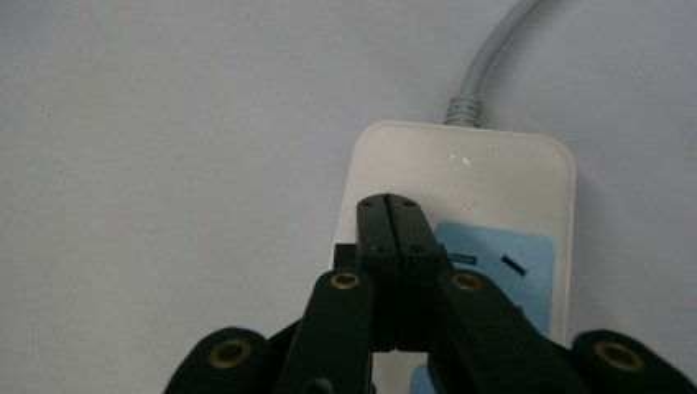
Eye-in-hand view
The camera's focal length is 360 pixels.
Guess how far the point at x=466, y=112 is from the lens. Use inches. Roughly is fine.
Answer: 5 in
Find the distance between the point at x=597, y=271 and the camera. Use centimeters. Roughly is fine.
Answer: 12 cm
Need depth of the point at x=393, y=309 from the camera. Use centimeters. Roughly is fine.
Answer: 7 cm
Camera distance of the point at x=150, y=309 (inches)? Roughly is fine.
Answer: 6 in
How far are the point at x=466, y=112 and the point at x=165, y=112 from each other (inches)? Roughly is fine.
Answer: 6 in
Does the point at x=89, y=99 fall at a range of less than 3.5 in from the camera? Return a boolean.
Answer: False
